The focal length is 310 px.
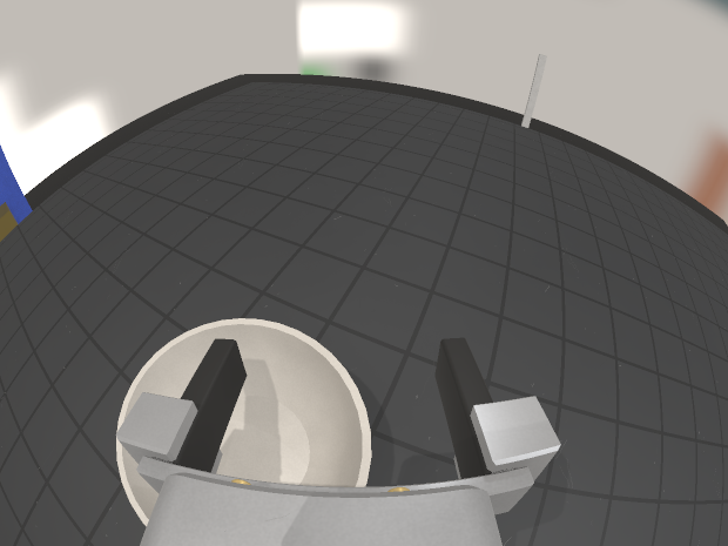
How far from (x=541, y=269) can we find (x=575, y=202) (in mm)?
142

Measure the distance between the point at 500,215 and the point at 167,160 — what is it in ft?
1.206

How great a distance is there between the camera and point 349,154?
0.982 ft

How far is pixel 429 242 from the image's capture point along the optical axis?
0.210m

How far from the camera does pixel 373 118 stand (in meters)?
0.383

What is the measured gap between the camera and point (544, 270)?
0.646ft

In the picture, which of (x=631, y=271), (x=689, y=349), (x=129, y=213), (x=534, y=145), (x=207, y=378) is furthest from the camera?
(x=534, y=145)

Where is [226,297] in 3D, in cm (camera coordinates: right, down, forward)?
(-8.2, 1.5, 17.0)

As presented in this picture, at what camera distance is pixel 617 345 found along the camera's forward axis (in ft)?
0.501

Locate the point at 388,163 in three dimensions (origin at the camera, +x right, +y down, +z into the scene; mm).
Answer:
(24, -107, 288)

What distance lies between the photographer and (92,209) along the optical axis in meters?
0.236

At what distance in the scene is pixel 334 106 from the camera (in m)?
0.418

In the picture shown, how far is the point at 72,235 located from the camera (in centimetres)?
20.7

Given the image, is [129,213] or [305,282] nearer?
[305,282]

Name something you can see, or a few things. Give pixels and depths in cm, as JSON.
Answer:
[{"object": "bowl", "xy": [274, 413], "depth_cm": 12.3}]

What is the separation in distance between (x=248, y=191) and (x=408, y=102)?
0.338 m

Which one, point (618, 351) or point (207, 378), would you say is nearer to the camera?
point (207, 378)

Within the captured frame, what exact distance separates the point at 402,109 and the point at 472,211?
0.878 ft
